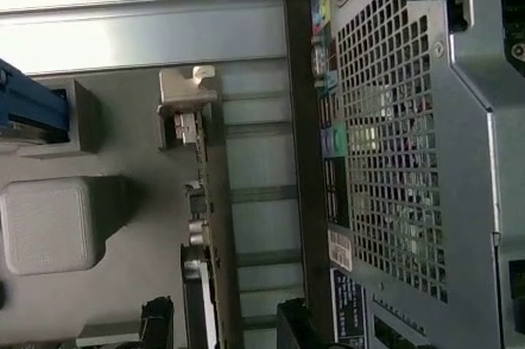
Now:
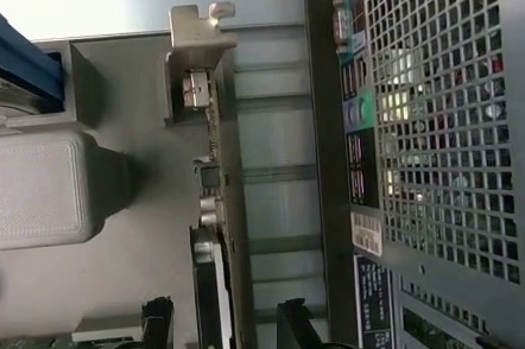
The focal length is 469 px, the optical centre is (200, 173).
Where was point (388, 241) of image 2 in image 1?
[357, 258]
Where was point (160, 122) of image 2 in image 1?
[155, 149]
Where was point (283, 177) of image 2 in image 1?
[267, 196]
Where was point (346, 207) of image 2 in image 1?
[324, 224]
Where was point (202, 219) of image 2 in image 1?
[191, 239]
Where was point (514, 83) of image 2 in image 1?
[441, 140]
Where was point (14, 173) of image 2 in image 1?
[32, 214]
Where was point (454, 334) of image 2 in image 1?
[413, 341]
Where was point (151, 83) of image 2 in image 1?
[147, 112]
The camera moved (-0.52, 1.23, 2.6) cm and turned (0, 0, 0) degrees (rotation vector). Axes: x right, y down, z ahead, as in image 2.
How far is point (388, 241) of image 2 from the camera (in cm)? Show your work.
In image 1: (357, 258)
Lens distortion: small
Without the rotation = (357, 258) rotated by (0, 0, 0) degrees = (357, 258)
Parallax in x = 357 − 388 = -31 px
Pixels from centre = 357 − 200 = 157 px
Depth = (focal length × move right − pixels from centre × move ahead) / parallax = (469 × (-0.52) − 157 × 2.6) / (-31) = (-243.88 − 408.2) / (-31) = -652.08 / (-31) = 21.0 cm
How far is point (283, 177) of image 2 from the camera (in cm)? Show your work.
In image 1: (267, 196)
Lens distortion: small
Without the rotation = (267, 196) rotated by (0, 0, 0) degrees = (267, 196)
Parallax in y = 196 − 177 = 19 px
Pixels from centre = 196 − 173 = 23 px
Depth = (focal length × move down − pixels from centre × move ahead) / parallax = (469 × 1.23 − 23 × 2.6) / 19 = (576.87 − 59.8) / 19 = 517.07 / 19 = 27.2 cm
